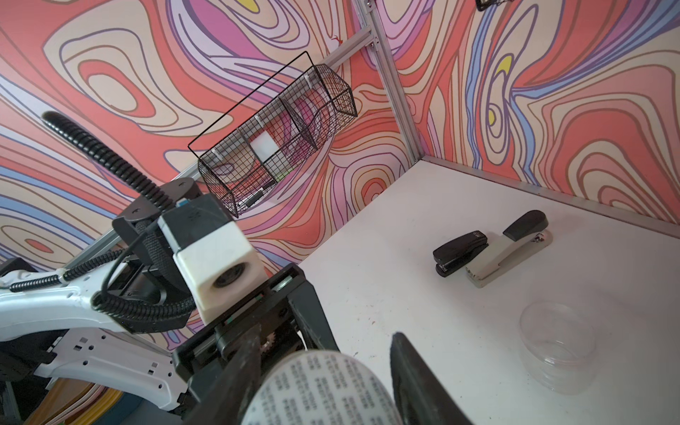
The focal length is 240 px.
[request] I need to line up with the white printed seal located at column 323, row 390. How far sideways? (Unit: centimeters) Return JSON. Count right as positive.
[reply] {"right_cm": -0.2}
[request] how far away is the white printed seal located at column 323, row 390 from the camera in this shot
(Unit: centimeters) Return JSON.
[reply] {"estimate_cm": 7.9}
